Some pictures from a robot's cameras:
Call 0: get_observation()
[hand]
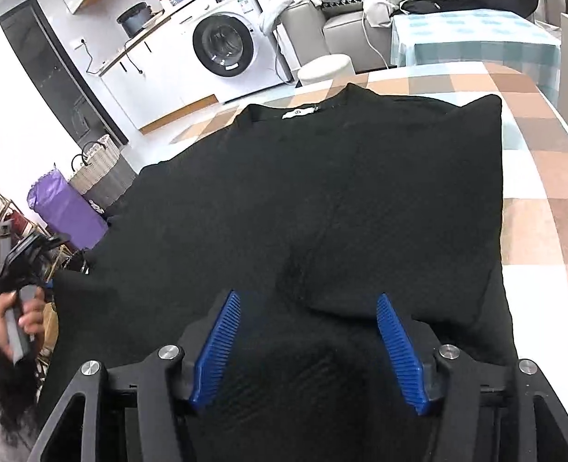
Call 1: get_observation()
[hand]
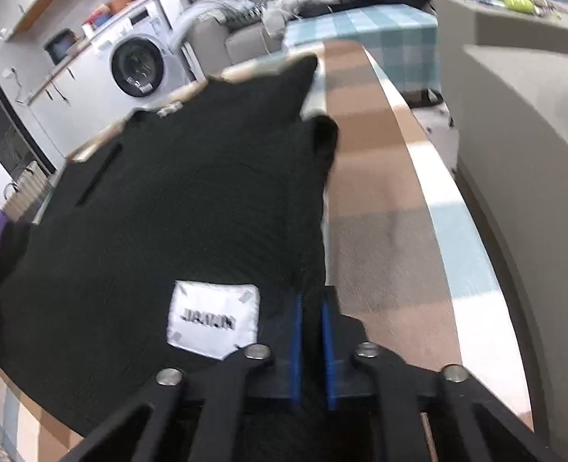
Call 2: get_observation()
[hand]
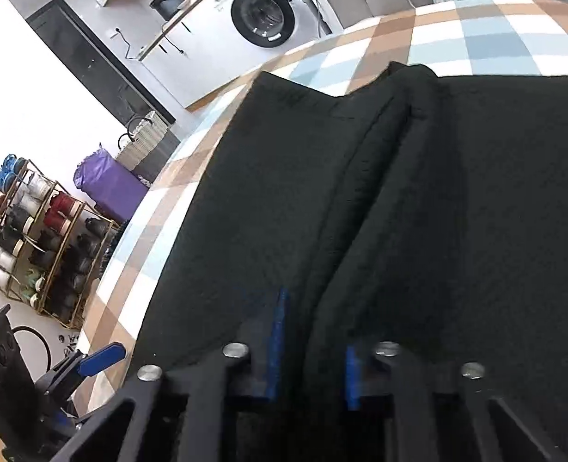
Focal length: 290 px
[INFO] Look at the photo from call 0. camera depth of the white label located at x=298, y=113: 1.3 feet
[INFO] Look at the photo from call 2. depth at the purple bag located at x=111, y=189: 4.7 feet
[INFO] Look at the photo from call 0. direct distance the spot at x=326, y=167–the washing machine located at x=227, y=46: 7.2 feet
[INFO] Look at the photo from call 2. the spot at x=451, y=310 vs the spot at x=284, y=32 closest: The spot at x=451, y=310
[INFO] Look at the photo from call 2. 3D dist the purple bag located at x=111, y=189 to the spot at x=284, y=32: 5.3 feet
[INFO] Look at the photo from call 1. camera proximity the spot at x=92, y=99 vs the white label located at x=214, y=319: The white label located at x=214, y=319
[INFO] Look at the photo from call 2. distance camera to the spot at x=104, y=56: 7.1 feet
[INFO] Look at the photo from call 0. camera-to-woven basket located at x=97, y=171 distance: 4.5 feet
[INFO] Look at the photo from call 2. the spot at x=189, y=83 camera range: 8.7 feet
